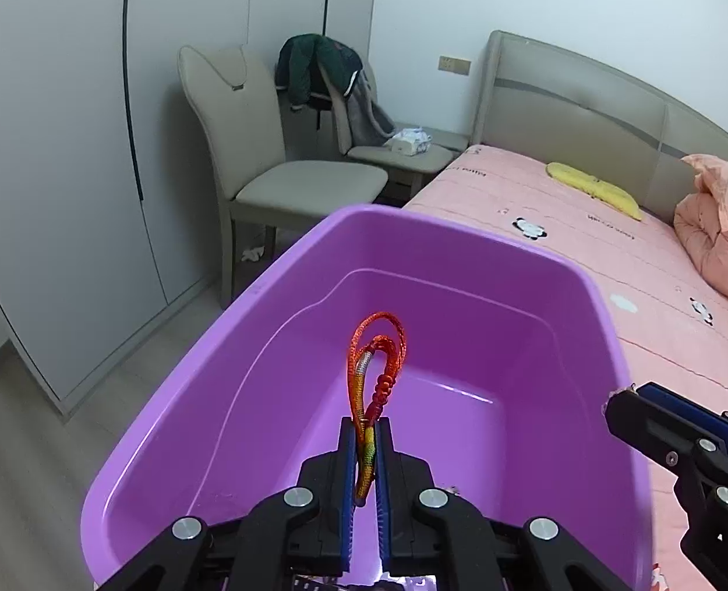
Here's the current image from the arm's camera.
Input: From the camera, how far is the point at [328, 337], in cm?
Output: 34.0
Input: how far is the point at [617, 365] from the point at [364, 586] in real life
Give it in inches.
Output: 9.5
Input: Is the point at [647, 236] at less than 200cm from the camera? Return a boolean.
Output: true
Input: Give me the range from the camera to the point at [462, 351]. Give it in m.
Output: 0.379
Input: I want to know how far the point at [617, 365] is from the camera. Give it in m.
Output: 0.190
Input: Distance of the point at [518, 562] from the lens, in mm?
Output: 55
